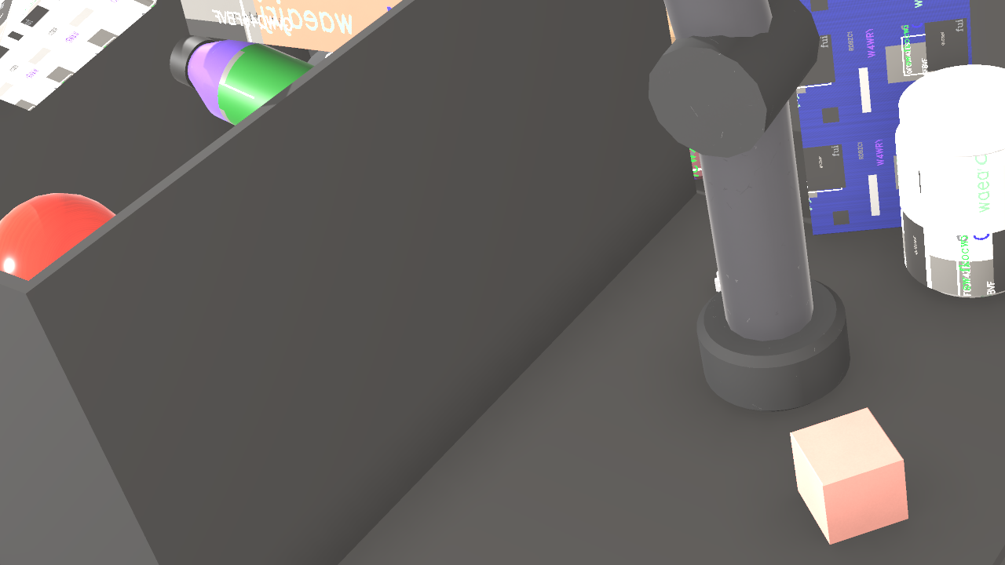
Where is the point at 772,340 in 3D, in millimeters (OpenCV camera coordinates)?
(127, 28, 738)

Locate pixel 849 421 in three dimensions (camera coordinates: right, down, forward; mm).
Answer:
(151, 60, 683)

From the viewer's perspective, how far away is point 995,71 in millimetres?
762

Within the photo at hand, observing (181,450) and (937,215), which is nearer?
(181,450)

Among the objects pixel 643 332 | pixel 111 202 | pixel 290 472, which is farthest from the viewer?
pixel 111 202

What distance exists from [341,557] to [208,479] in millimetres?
104

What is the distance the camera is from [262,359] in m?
0.66

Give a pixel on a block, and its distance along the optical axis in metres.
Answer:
[849, 475], 0.657 metres

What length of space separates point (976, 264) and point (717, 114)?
18.9cm

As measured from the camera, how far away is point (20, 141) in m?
0.89

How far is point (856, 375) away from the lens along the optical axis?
75.9 cm

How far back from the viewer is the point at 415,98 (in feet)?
2.29

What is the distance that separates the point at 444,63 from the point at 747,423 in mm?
223

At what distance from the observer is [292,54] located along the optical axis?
1.04 metres

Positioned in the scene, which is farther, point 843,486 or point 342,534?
point 342,534

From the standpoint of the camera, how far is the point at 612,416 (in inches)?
30.43

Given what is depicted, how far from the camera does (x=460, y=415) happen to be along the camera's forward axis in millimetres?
780

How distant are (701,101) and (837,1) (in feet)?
0.49
